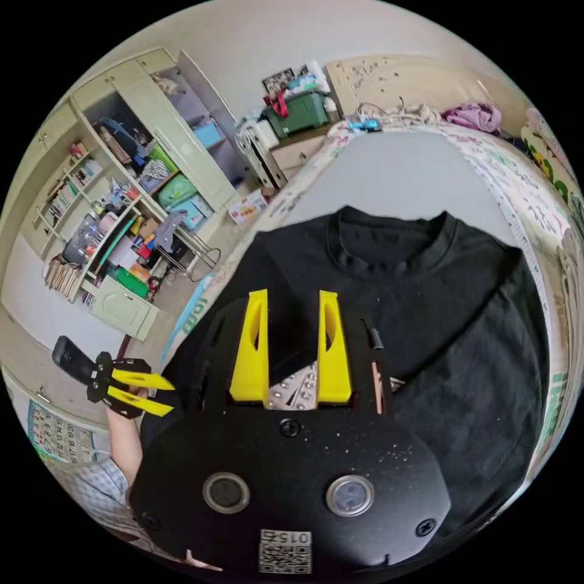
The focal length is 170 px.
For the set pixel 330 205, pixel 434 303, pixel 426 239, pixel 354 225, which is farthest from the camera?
pixel 330 205

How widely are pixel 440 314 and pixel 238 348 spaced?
0.602 feet

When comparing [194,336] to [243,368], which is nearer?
[243,368]

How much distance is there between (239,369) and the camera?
0.221 feet

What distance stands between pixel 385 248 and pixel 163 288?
2190 millimetres

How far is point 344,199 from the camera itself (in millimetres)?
303

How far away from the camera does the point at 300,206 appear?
0.357 metres

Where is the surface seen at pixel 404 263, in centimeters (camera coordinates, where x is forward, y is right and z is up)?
(17.8, 13.5, 4.0)

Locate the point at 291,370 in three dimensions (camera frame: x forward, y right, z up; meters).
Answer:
(0.171, -0.001, -0.078)

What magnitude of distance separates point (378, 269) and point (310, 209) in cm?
21.3

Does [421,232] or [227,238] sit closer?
[421,232]

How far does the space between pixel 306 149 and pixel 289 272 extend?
122.9cm

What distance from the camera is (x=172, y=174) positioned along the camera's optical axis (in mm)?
1186

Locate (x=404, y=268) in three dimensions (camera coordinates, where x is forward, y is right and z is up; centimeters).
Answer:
(17.5, 13.2, 3.3)

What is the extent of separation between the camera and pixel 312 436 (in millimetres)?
41

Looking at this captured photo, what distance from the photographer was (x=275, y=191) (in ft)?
4.921

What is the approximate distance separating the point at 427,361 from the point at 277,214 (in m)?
0.430

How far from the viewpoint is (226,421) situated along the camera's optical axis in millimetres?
45

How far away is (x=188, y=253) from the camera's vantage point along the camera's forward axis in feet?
4.963

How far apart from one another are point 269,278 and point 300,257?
5.8cm

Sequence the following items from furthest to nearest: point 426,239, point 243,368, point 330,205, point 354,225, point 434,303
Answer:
point 330,205, point 354,225, point 426,239, point 434,303, point 243,368

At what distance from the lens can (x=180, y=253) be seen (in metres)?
1.424

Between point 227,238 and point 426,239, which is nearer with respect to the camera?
point 426,239
